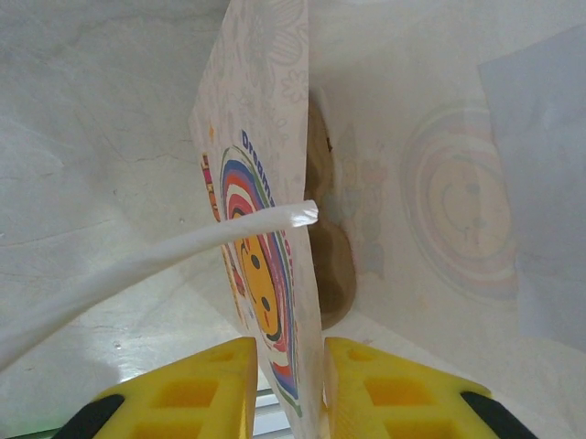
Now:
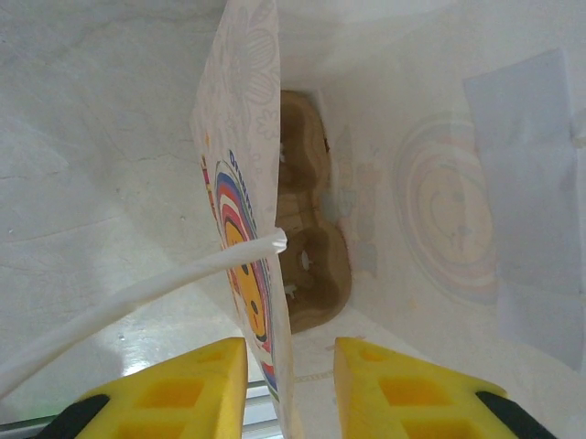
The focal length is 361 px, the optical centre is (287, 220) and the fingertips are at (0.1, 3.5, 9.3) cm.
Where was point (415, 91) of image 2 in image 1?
[423, 83]
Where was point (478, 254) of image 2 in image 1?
[495, 247]
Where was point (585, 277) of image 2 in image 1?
out of view
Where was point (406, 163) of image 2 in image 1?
[414, 157]
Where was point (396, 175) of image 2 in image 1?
[403, 170]
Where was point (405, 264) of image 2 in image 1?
[414, 263]
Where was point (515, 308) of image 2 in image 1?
[537, 301]
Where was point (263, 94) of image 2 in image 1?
[289, 54]
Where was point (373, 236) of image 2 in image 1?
[379, 235]
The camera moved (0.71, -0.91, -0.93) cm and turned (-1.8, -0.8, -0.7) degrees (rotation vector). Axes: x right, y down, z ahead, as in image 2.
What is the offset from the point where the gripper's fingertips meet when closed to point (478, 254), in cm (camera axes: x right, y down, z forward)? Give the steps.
Same point in image 1: (495, 247)
Lens distortion: small
Corrected for the turn = (495, 247) rotated by (1.8, 0.8, 0.7) degrees = (501, 238)
Shift in x = 501 - 478 = 23 px
Pixels from centre = 501 - 287 = 214 px
Depth = (focal length * move right - pixels from centre * move ahead) / shift = (361 * 0.71 - 214 * (-0.93)) / 23 = (256.31 - (-199.02)) / 23 = 455.33 / 23 = 19.8 cm
Right of the camera = (x - centre x) * depth / focal length = (478 - 287) * 19.8 / 361 = 10.5 cm
Down from the camera = (y - centre y) * depth / focal length = (254 - 220) * 19.8 / 361 = 1.9 cm
Offset = (right, down, depth) - fingertips = (10.5, 1.9, 19.8) - (0.1, 3.5, 9.3) = (10.4, -1.6, 10.5) cm
Is that point where the fingertips would close? no
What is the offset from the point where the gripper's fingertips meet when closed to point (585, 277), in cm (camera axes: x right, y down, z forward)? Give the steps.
Same point in image 1: out of view, so can't triangulate
Depth by eye ≈ 15.1 cm
Right of the camera = (x - centre x) * depth / focal length = (585 - 287) * 15.1 / 361 = 12.5 cm
Down from the camera = (y - centre y) * depth / focal length = (277 - 220) * 15.1 / 361 = 2.4 cm
Offset = (right, down, depth) - fingertips = (12.5, 2.4, 15.1) - (0.1, 3.5, 9.3) = (12.4, -1.1, 5.8) cm
Is that point where the fingertips would close? no
